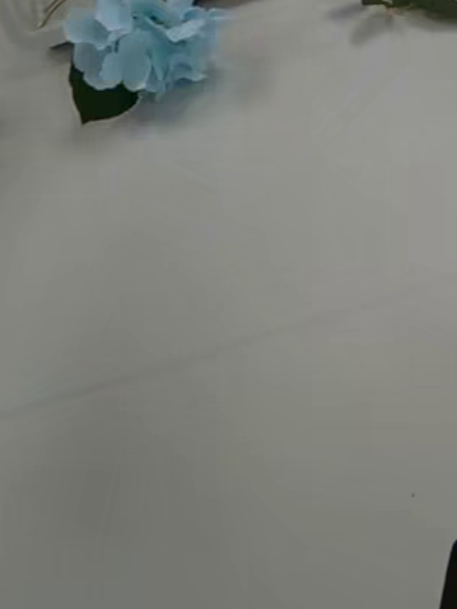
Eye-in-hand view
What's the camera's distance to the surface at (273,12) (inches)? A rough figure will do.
Roughly 26 inches.

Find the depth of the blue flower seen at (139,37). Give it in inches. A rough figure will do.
It's about 20 inches away.

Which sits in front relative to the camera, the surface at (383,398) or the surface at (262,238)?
The surface at (383,398) sits closer.

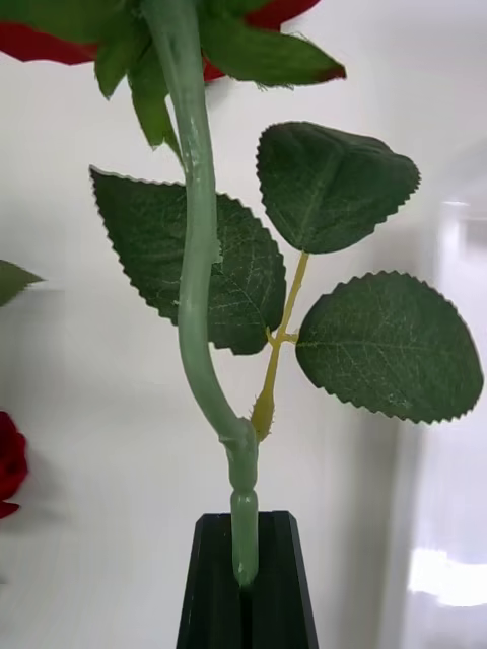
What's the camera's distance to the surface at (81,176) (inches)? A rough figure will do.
Roughly 10 inches.

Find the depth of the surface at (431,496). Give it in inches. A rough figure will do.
It's about 10 inches away.

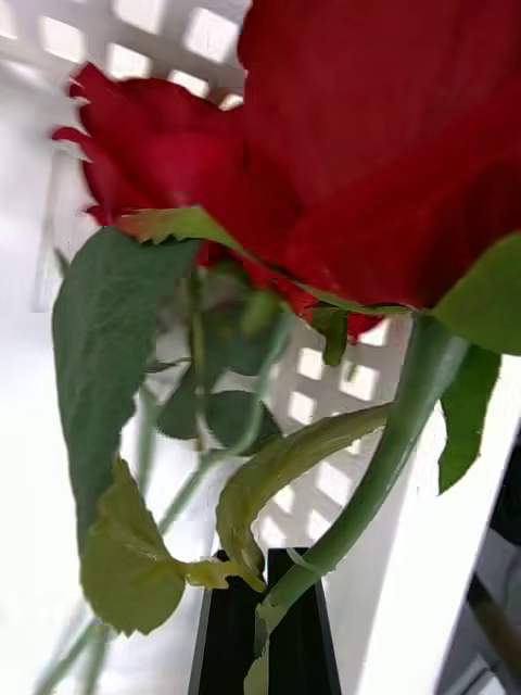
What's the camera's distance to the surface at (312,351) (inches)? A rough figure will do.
Roughly 9 inches.

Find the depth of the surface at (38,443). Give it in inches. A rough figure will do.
It's about 8 inches away.

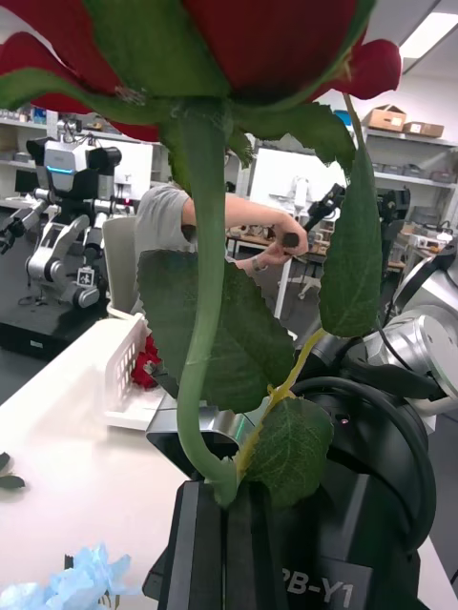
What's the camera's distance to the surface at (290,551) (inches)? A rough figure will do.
Roughly 6 inches.

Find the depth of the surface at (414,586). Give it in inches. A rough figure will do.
It's about 6 inches away.

